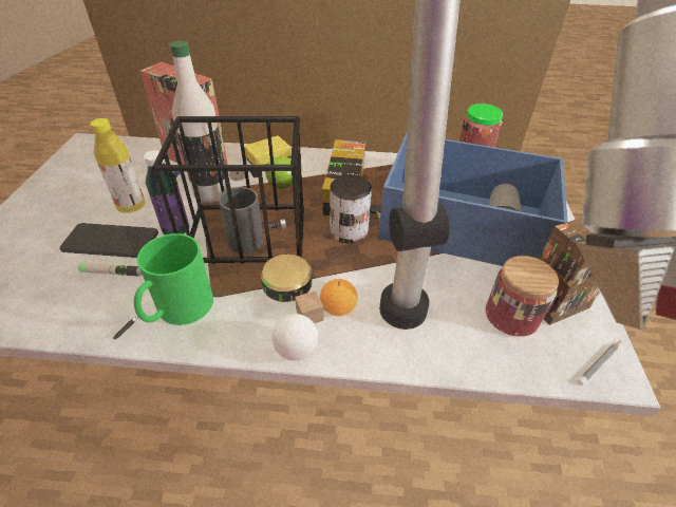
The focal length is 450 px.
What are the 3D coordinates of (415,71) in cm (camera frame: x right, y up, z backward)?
(8.4, 19.7, -48.4)

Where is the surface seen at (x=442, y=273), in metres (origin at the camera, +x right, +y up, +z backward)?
(0.185, -0.035, -0.794)

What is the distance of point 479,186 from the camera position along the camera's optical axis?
0.933 m

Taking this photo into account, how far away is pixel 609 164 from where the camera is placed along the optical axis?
22.6cm

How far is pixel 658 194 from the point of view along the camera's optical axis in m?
0.214

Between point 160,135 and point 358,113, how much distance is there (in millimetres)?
549

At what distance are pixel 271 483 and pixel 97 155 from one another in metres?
0.910

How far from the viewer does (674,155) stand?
211 mm

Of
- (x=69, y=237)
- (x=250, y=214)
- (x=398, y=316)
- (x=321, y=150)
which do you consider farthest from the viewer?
(x=321, y=150)

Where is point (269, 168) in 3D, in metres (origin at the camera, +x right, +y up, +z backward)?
(-0.101, 0.126, -0.662)

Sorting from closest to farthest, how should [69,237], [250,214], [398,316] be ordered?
1. [398,316]
2. [250,214]
3. [69,237]

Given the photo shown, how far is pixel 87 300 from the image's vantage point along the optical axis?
737mm

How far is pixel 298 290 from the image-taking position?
0.722m

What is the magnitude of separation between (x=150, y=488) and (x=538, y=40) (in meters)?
1.509

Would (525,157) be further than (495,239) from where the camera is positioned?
Yes

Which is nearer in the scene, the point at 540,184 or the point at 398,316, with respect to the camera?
the point at 398,316

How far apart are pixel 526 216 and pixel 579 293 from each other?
0.142 m

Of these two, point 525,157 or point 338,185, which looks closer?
point 338,185

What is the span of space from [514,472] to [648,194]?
1225mm

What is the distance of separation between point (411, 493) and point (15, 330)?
986 millimetres

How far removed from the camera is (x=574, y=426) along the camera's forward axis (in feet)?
4.309

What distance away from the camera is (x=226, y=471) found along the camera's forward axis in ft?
3.959

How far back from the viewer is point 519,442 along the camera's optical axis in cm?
127.7
